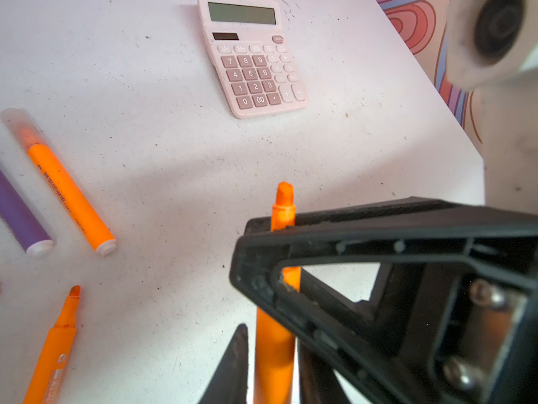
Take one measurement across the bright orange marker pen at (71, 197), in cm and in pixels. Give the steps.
True size ≈ 13.6 cm
Opposite edges: (9, 109), (110, 252)
Apparent size = √((110 - 9)² + (252 - 109)²) = 175 px
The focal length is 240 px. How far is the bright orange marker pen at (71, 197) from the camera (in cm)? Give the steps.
Depth = focal length · true size / apparent size = 240 · 13.6 / 175 = 18.7 cm
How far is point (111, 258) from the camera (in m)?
0.194
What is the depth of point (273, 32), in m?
0.329
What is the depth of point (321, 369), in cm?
7.1
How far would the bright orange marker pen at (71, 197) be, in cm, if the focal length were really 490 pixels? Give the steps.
Depth = focal length · true size / apparent size = 490 · 13.6 / 175 = 38.1 cm
